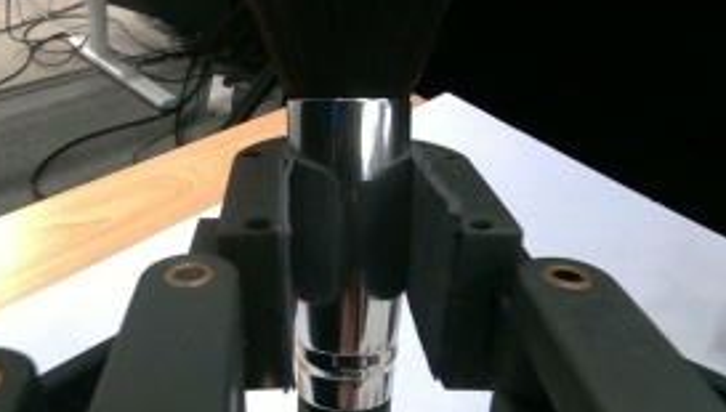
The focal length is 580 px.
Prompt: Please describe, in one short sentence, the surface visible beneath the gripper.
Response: The surface is a light wood-toned table partly covered by a white sheet.

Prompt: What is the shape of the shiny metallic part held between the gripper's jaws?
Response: Roughly cylindrical

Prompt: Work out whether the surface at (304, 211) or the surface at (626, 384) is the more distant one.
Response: The surface at (304, 211)

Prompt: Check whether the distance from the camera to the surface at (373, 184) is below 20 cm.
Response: Yes

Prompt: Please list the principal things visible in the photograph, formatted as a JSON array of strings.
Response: ["makeup brush", "black robotic gripper", "table", "white sheet", "cables"]

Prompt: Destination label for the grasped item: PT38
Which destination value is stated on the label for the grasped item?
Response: PT38

